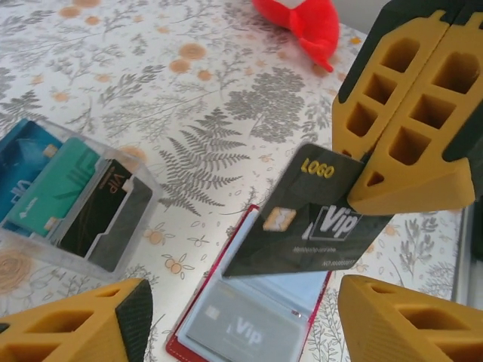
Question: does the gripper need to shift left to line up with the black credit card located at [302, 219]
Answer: No

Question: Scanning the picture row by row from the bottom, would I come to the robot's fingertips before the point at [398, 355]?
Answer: No

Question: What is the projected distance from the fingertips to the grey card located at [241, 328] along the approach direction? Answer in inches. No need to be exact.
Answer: 4 in

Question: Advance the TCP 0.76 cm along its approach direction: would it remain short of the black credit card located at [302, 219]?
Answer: Yes

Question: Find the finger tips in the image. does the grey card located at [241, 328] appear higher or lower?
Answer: Lower

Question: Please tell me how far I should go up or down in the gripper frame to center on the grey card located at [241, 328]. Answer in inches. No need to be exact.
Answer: 6 in down

